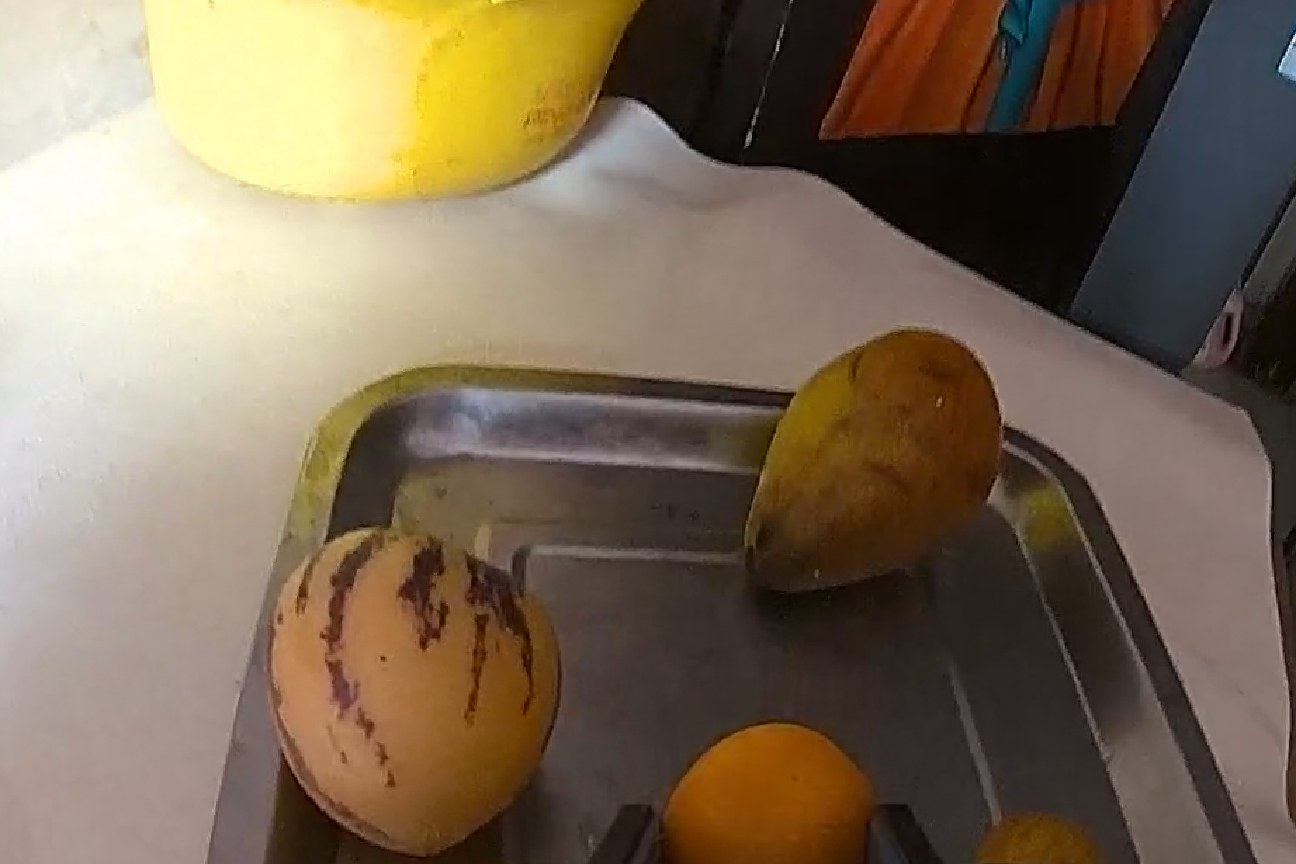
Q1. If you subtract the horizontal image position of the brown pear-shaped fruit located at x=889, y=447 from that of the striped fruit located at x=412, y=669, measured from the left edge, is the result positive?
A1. No.

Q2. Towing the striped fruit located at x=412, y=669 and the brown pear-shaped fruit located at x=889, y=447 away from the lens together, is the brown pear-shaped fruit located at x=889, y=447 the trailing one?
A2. No.

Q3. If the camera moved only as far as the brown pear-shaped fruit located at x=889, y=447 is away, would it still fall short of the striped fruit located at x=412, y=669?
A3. No.

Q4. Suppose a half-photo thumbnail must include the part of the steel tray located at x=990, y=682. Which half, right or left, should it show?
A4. Right.

